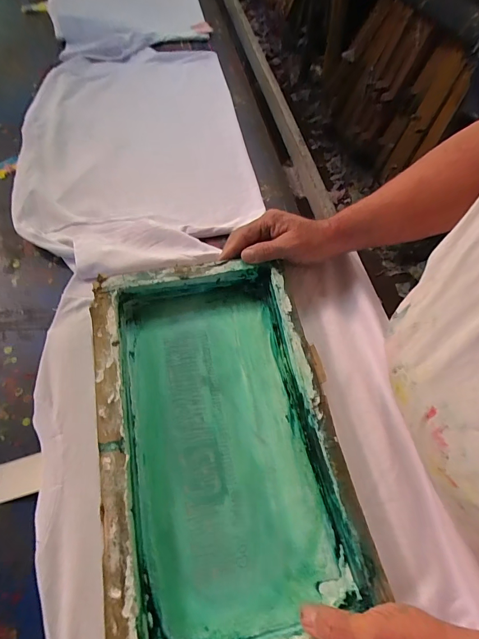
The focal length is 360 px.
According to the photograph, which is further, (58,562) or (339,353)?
(339,353)

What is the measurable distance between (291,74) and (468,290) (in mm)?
2662

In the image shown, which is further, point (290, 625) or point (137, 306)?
point (137, 306)

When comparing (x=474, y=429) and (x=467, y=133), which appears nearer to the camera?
(x=474, y=429)

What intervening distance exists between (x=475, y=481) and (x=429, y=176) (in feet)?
1.094

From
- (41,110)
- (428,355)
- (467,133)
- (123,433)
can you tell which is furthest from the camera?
(41,110)

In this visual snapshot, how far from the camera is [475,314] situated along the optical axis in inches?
10.71

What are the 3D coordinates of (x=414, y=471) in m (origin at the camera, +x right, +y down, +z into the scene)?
(0.188, 0.163, 0.382)

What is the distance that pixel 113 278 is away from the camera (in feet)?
1.422

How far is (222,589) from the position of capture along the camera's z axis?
33.2 centimetres

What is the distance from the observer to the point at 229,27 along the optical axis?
84.8cm

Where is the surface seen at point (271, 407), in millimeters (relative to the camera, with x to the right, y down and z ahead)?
(37, 102, 413)

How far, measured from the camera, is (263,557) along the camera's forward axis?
0.344 meters

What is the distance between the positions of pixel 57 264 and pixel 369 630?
0.545 meters

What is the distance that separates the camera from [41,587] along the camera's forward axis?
330 mm

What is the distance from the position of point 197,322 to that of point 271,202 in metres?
0.259

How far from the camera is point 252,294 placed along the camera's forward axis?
48.3 cm

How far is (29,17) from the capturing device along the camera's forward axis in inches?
35.24

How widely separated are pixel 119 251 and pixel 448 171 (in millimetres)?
430

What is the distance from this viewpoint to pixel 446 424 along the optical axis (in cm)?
30.6

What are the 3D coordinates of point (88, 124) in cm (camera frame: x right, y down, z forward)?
(-28.4, -36.7, 67.6)

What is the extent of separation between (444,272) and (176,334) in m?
0.300

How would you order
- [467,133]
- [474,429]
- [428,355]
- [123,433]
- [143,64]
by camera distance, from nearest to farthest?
[474,429] < [428,355] < [123,433] < [467,133] < [143,64]
